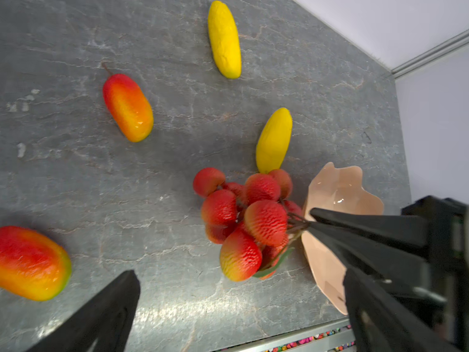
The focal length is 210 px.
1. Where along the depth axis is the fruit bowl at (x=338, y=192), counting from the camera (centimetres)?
Around 45.9 cm.
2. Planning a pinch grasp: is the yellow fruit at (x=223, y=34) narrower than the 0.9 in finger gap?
No.
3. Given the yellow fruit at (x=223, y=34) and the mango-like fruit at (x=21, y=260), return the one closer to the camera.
The mango-like fruit.
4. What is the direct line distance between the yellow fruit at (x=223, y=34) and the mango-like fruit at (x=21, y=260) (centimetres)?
Around 37.8 cm.
